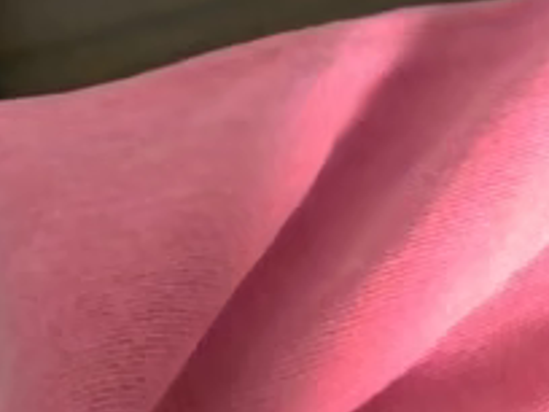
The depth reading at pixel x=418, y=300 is 16.1 centimetres.
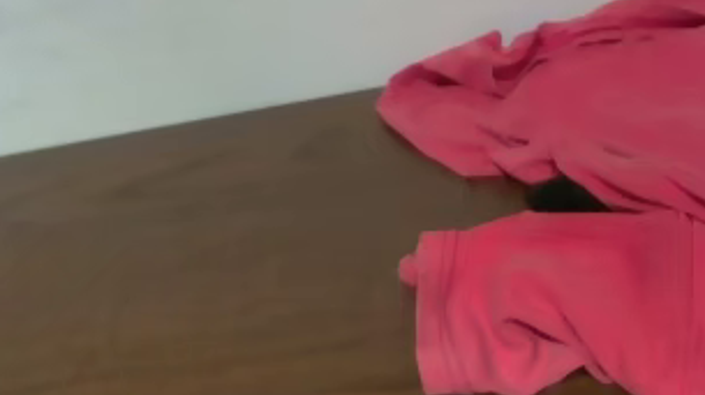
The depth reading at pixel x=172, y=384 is 35.2 centimetres.
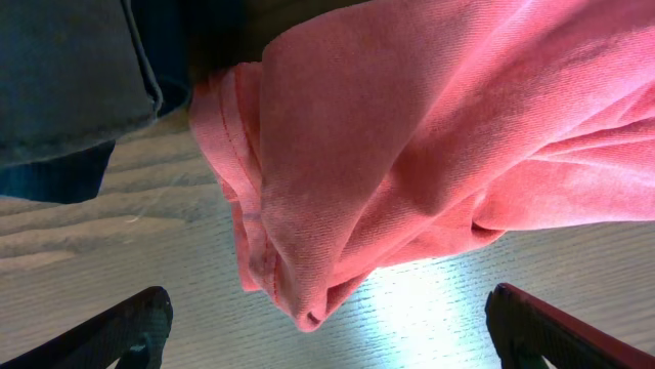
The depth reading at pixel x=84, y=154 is 10.0 centimetres.
